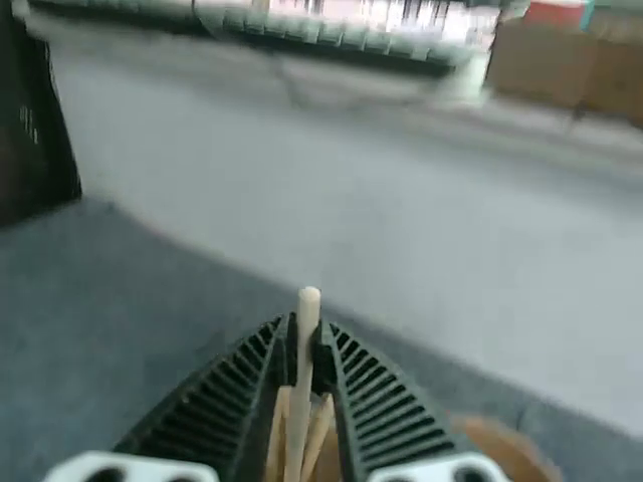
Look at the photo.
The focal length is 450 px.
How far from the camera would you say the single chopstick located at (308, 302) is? Depth: 127 millimeters.
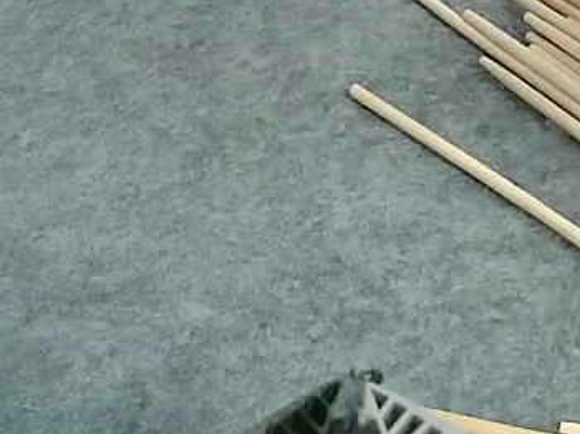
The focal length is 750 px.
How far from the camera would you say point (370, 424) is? Depth: 118 millimeters.
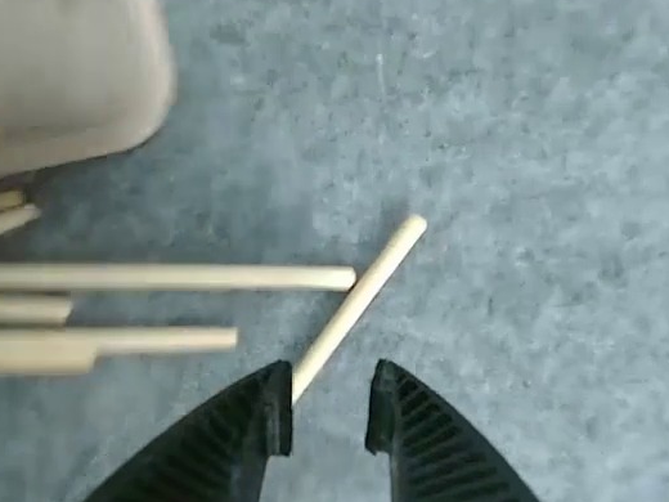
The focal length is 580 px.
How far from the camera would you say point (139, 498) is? Depth: 85 millimeters.
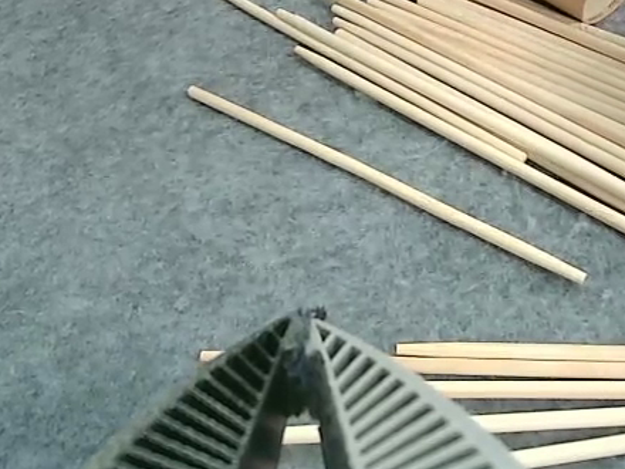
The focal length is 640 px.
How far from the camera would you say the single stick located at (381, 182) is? Depth: 261 millimeters.
